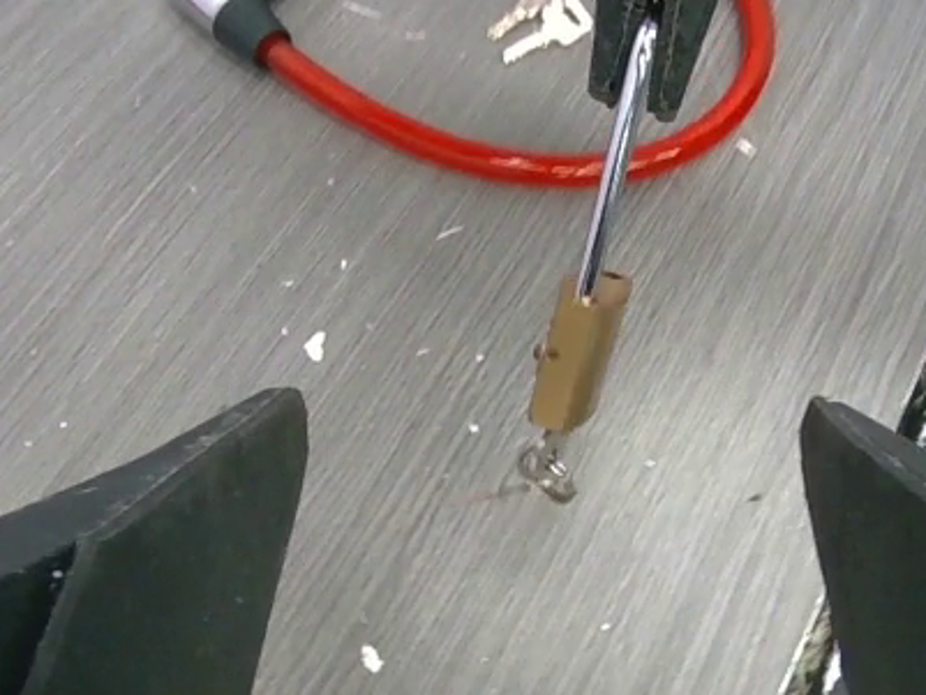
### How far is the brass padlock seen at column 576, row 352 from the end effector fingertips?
About 1.8 cm.

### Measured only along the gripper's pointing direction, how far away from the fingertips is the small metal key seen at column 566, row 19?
About 25.8 cm.

